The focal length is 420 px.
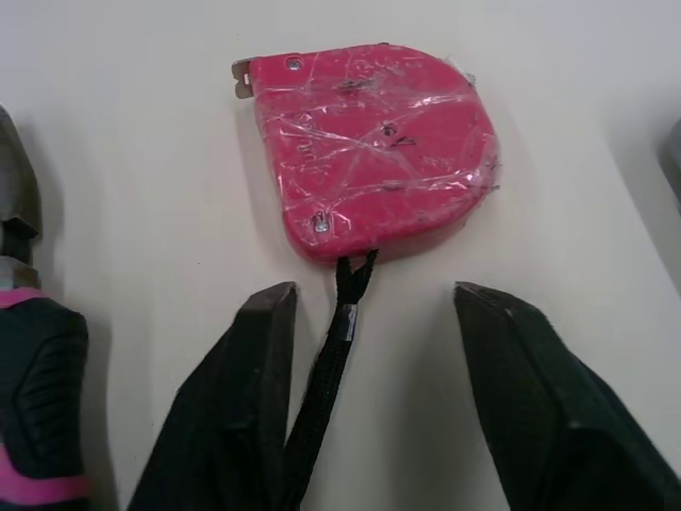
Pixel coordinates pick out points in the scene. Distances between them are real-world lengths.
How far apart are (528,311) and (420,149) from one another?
0.046 m

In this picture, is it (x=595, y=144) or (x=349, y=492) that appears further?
(x=595, y=144)

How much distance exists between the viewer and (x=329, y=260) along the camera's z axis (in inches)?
3.90

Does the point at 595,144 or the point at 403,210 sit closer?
the point at 403,210

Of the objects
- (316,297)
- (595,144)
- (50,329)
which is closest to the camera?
(50,329)

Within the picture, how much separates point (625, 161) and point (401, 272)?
76 mm

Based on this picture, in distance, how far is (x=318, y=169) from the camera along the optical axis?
9.5 centimetres

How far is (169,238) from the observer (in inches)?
4.41

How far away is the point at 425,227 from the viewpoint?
99mm

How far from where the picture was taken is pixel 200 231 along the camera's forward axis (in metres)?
0.113

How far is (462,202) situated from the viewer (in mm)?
101

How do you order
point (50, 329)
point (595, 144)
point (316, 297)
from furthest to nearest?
point (595, 144), point (316, 297), point (50, 329)

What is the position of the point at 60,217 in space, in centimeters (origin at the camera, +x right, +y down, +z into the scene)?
(-7.6, -1.1, 11.2)

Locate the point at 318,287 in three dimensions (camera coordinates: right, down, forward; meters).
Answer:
(-0.006, 0.008, 0.108)

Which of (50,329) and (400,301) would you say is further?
(400,301)

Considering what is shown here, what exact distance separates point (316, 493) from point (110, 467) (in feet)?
0.147

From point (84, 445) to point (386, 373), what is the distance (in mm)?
69

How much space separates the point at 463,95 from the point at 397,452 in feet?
0.284

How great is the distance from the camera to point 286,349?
8.1 cm

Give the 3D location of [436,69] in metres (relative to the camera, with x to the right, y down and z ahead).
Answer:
(0.025, -0.050, 0.112)

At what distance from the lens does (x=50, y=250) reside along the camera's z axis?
0.108 meters

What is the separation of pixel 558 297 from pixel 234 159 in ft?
0.318

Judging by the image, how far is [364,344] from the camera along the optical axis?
10.2cm
